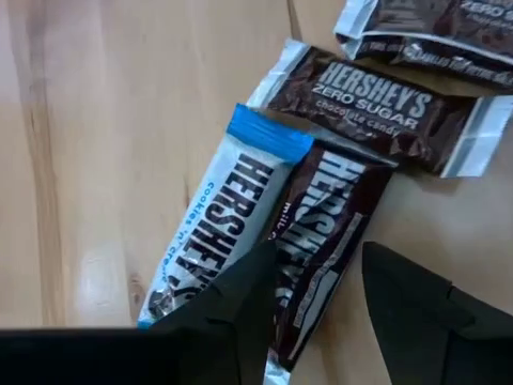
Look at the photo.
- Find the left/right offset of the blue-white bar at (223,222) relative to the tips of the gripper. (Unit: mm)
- 31mm left
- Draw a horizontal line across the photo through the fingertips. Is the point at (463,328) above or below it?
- below
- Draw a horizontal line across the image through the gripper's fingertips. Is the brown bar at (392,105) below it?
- no
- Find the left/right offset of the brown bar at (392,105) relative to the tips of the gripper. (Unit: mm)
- 22mm right
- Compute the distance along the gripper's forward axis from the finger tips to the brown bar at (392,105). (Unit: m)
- around 0.012m
